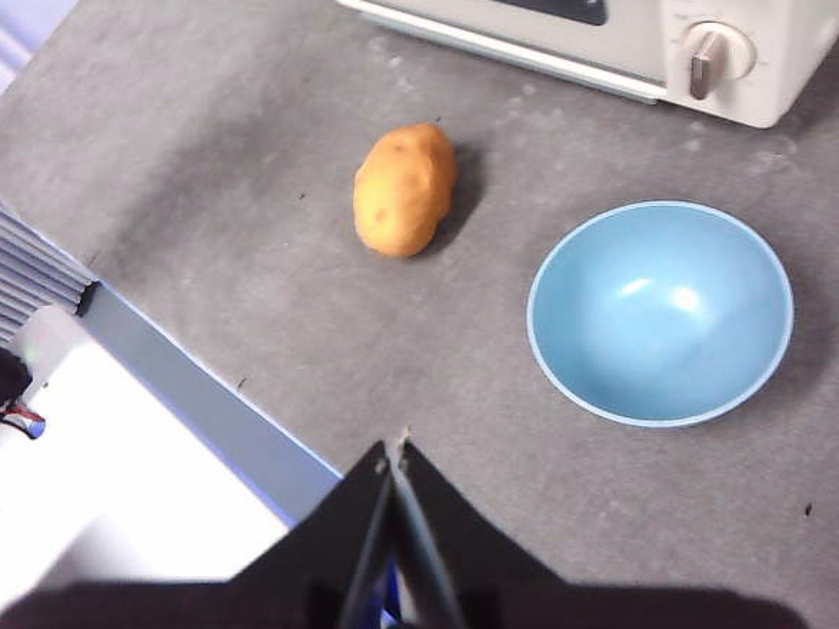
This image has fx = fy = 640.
**how much sideways and how much vertical for the gripper to target the tan-orange potato
(Unit: cm)**
0.8 cm right, 0.9 cm up.

**whats the distance to the blue bowl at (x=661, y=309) from the gripper fingers
(Unit: cm)**
28.6 cm.

**How much reach is still needed along the approach axis to get level with the tan-orange potato? (Unit: cm)**
30.8 cm.

